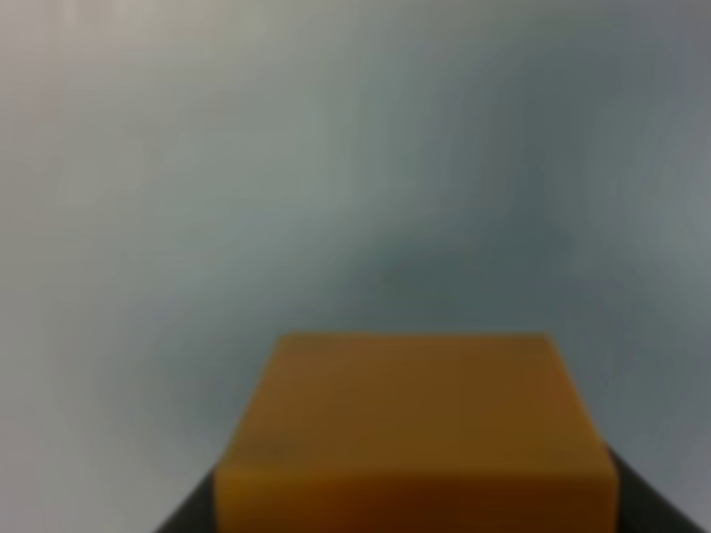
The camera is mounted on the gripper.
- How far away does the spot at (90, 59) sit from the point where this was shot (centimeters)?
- Estimated at 15.9 cm.
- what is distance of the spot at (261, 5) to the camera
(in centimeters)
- It's roughly 16.0 cm from the lens.
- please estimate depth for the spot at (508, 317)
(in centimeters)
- 18.7 cm from the camera.
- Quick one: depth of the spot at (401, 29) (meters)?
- It's roughly 0.164 m from the lens.
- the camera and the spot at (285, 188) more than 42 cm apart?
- No
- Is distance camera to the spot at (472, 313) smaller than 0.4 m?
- Yes
